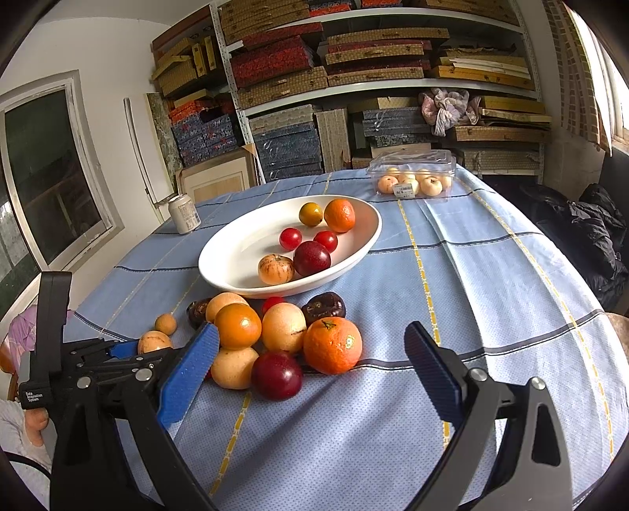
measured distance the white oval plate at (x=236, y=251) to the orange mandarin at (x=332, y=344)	26 cm
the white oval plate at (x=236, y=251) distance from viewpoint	37 cm
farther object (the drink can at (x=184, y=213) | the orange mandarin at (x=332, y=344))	the drink can
